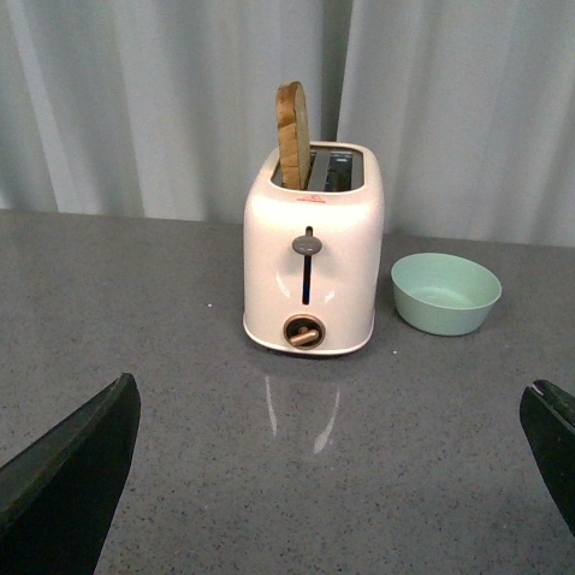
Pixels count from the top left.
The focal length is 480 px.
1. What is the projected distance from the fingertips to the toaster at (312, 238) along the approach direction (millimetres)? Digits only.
284
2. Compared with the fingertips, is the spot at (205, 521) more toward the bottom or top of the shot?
bottom
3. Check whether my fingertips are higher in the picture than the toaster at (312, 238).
no
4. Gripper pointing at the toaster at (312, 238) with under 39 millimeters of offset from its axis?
no
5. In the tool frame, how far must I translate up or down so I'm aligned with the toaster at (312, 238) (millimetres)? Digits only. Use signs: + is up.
-88
